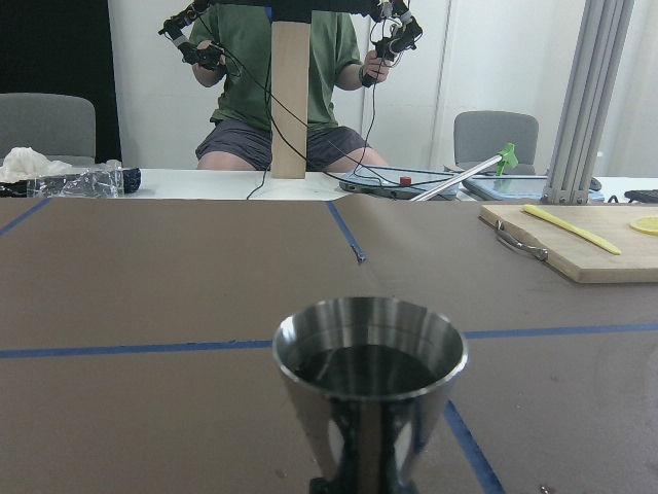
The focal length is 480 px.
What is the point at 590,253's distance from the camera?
1.738 feet

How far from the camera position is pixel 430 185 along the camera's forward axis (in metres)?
1.183

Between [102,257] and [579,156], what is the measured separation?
694 mm

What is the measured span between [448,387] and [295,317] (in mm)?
60

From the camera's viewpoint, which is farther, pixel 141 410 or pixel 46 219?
pixel 46 219

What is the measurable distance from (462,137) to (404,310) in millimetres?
2314

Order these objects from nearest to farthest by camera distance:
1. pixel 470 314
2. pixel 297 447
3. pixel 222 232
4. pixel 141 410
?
pixel 297 447, pixel 141 410, pixel 470 314, pixel 222 232

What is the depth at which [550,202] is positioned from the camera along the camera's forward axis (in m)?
0.772

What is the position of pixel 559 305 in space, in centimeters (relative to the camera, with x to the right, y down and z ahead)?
(21.5, 5.2, 44.6)

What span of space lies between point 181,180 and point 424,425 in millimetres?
1199

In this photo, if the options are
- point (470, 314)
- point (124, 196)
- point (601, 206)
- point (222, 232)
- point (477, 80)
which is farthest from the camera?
point (477, 80)

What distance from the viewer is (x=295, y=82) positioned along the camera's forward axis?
4.090ft

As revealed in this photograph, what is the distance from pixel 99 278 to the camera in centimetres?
45.0

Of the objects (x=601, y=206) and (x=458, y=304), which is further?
(x=601, y=206)

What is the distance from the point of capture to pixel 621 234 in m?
0.605

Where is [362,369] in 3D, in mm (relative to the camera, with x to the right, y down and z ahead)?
(12, 44, 177)

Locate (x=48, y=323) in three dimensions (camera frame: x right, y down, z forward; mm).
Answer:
(-219, 58, 373)

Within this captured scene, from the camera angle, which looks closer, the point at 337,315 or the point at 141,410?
the point at 337,315

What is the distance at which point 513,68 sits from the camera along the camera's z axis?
268.7 cm

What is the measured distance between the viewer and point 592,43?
2.264 feet

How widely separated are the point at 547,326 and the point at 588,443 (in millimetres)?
140

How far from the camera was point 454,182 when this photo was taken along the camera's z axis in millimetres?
1162

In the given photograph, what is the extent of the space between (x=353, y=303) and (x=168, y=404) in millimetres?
171
